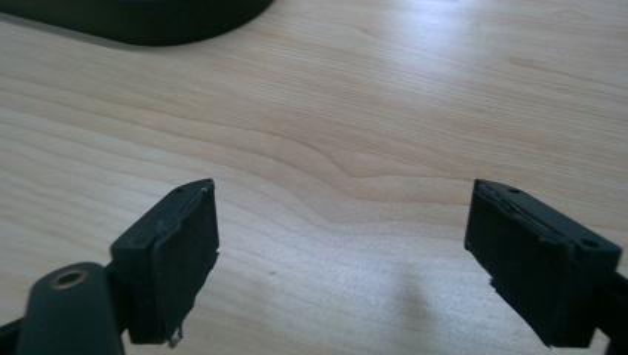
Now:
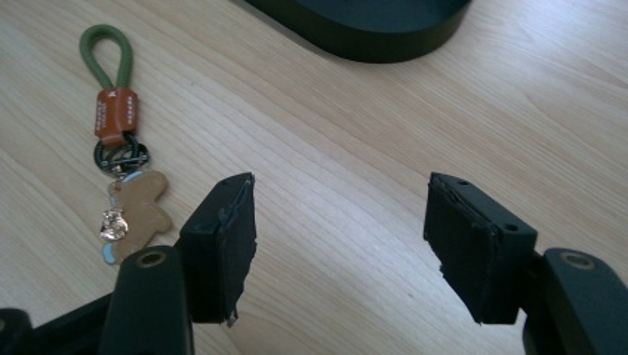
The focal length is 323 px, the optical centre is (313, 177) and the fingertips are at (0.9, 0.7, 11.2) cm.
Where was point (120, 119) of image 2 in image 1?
out of view
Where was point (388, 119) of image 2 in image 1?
[216, 88]
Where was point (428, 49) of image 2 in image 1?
[251, 15]
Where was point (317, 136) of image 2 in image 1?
[132, 129]
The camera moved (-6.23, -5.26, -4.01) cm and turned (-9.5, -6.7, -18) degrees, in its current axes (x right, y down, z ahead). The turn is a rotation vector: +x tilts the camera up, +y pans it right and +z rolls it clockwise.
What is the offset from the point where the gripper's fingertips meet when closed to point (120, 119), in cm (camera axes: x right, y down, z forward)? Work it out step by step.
Match in image 1: out of view, so can't triangulate
Estimated depth ≈ 20.1 cm
Right of the camera = (x - centre x) * depth / focal length = (120 - 313) * 20.1 / 323 = -12.0 cm
Down from the camera = (y - centre y) * depth / focal length = (119 - 177) * 20.1 / 323 = -3.6 cm
From the fingertips = (right, down, depth) - fingertips = (-12.0, -3.6, 20.1) - (0.9, 0.7, 11.2) = (-12.9, -4.3, 8.9) cm
Would the fingertips close on that exact spot? no
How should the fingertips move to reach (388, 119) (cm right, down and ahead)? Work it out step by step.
Match in image 1: (216, 88)
Lens distortion: small
Without the rotation = (216, 88) rotated by (9.5, 6.7, 18) degrees = (292, 9)
Shift in y = 9 - 119 = -110 px
Pixels from centre = 9 - 177 = -168 px
Depth = (focal length * move down - pixels from centre * move ahead) / shift = (323 * (-5.26) - (-168) * (-4.01)) / (-110) = (-1698.98 - 673.68) / (-110) = -2372.66 / (-110) = 21.6 cm
Right of the camera = (x - centre x) * depth / focal length = (388 - 313) * 21.6 / 323 = 5.0 cm
Down from the camera = (y - centre y) * depth / focal length = (119 - 177) * 21.6 / 323 = -3.9 cm
From the fingertips = (right, down, depth) - fingertips = (5.0, -3.9, 21.6) - (0.9, 0.7, 11.2) = (4.1, -4.6, 10.4) cm
Would the fingertips close on that exact spot? no
